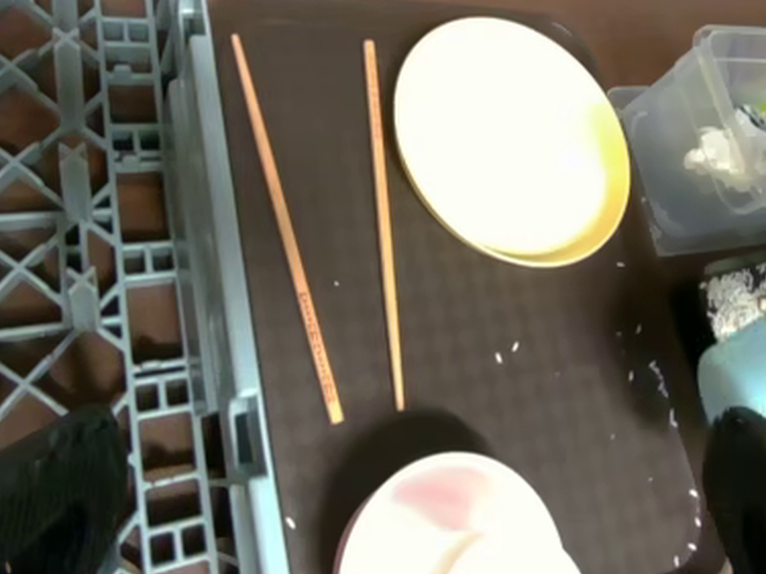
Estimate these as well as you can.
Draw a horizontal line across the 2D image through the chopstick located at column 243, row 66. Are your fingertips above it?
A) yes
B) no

B) no

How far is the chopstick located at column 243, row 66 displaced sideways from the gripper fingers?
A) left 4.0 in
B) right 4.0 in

A) left 4.0 in

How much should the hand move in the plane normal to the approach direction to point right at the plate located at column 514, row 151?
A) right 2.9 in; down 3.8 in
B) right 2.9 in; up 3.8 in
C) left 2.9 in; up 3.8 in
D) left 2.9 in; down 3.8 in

A) right 2.9 in; down 3.8 in

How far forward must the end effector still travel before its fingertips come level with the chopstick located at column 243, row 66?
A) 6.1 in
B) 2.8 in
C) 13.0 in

C) 13.0 in

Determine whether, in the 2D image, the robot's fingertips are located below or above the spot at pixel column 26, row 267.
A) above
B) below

B) below

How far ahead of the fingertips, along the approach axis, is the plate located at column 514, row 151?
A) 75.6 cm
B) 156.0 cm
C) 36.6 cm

C) 36.6 cm

